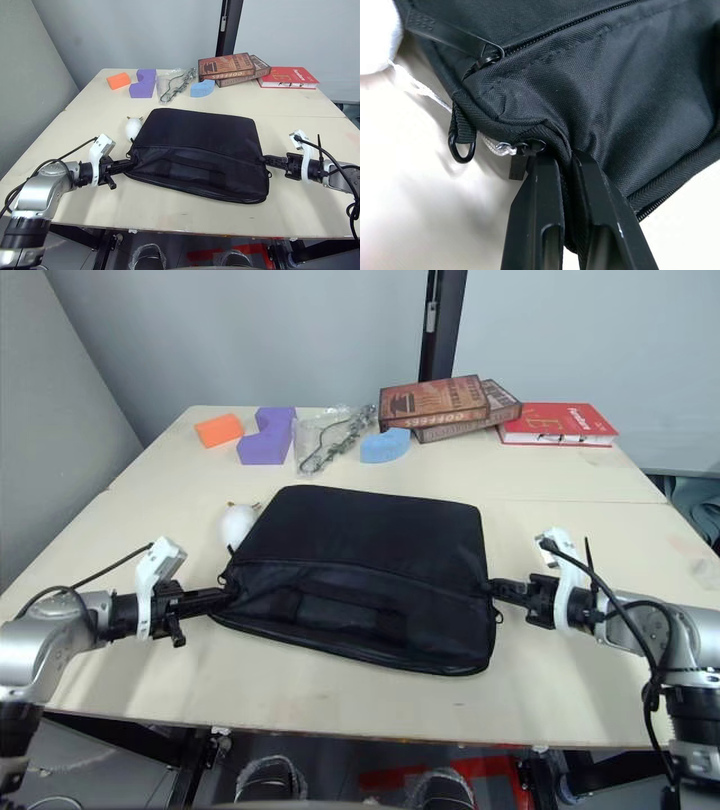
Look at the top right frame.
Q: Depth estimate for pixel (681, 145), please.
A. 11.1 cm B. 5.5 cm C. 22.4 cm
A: A
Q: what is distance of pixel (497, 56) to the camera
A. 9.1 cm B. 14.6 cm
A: A
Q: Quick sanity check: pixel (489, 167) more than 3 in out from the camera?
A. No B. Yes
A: B
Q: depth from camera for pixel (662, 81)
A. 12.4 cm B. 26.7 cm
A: A
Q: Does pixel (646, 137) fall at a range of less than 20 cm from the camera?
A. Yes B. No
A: A
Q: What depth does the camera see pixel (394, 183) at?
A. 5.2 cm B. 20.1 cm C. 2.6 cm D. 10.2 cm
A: D
